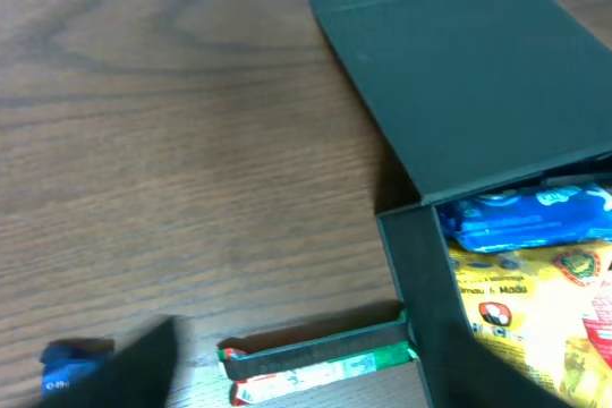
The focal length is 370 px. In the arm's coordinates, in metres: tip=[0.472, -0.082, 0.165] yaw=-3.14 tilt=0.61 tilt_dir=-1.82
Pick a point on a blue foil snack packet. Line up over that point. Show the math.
Blue foil snack packet: pixel (610, 209)
Going straight down, the gripper lands at: (262, 283)
Gap right in the picture ≈ 0.204 m
Gap up in the picture ≈ 0.050 m
Picture right, in the arm's axes = (cos(yaw), sin(yaw)) = (cos(-3.14), sin(-3.14)) = (-1.000, -0.002)
Picture up, in the arm's axes = (-sin(yaw), cos(yaw)) = (0.002, -1.000)
Move = gap right · picture right + gap up · picture up = 0.204 · (-1.000, -0.002) + 0.050 · (0.002, -1.000) = (-0.204, -0.050) m
Goal = tip + move = (0.472, -0.082) + (-0.204, -0.050) = (0.268, -0.132) m
Length of the move = √((-0.204)² + (-0.050)²) = 0.210 m
Lined up before moving (within 0.02 m)? 0.210 ≥ 0.02, so no
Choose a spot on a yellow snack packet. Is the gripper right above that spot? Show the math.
Yellow snack packet: pixel (528, 288)
Going straight down, the gripper lands at: (262, 283)
Gap right in the picture ≈ 0.145 m
Gap up in the picture ≈ 0.003 m
Picture right, in the arm's axes = (cos(yaw), sin(yaw)) = (cos(-3.14), sin(-3.14)) = (-1.000, -0.002)
Picture up, in the arm's axes = (-sin(yaw), cos(yaw)) = (0.002, -1.000)
Move = gap right · picture right + gap up · picture up = 0.145 · (-1.000, -0.002) + 0.003 · (0.002, -1.000) = (-0.145, -0.003) m
Goal = tip + move = (0.472, -0.082) + (-0.145, -0.003) = (0.327, -0.085) m
Length of the move = √((-0.145)² + (-0.003)²) = 0.145 m
Lined up (within 0.02 m)? 0.145 ≥ 0.02, so no
